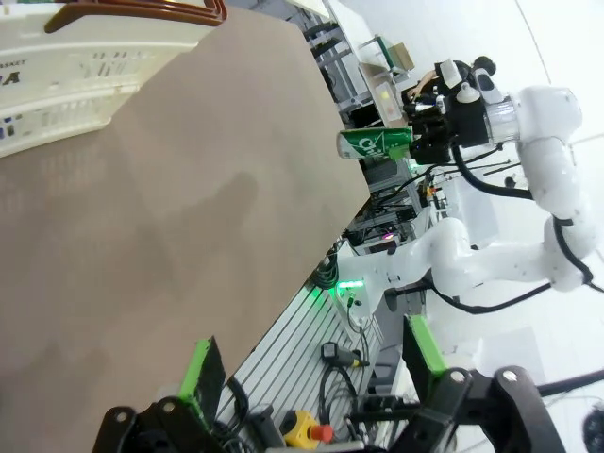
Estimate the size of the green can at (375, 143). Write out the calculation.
True size: about 12.5 cm
Opposite edges: (337, 143), (409, 143)
Size in pixels = 409 - 337 = 72 px
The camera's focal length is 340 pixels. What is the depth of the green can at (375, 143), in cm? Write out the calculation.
Depth = focal length * true size / size in pixels = 340 * 12.5 / 72 = 59.0 cm
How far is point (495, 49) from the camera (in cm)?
269.7
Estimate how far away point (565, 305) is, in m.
2.369
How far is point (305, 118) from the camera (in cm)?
80.1
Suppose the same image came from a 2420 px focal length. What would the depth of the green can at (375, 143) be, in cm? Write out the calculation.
Depth = focal length * true size / size in pixels = 2420 * 12.5 / 72 = 420.1 cm
